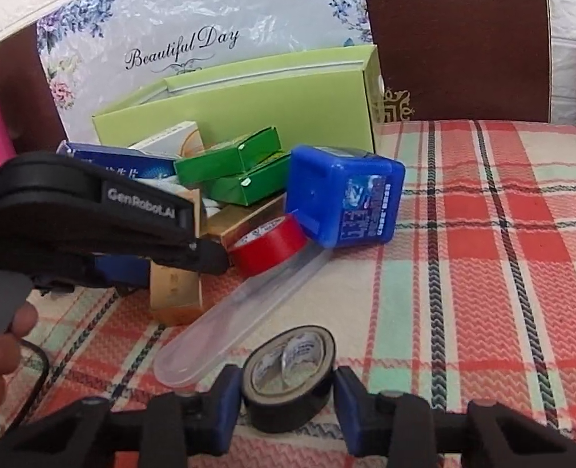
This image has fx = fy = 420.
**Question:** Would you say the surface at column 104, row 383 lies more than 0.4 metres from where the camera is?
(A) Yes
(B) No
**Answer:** (B) No

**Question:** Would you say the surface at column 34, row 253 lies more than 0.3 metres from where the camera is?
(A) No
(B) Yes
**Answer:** (A) No

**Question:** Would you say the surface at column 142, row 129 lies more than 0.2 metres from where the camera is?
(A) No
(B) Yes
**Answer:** (B) Yes

